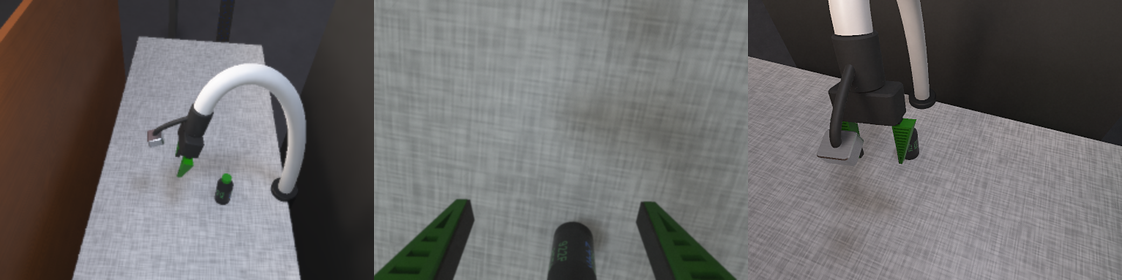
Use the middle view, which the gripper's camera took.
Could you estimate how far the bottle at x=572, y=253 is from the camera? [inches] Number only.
10.5
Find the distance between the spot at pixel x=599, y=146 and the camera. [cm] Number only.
29.5
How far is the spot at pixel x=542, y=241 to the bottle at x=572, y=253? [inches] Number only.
3.1
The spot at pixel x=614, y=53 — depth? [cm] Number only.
26.8
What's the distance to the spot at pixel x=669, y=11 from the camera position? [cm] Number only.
25.5
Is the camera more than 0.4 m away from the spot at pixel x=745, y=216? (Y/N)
N
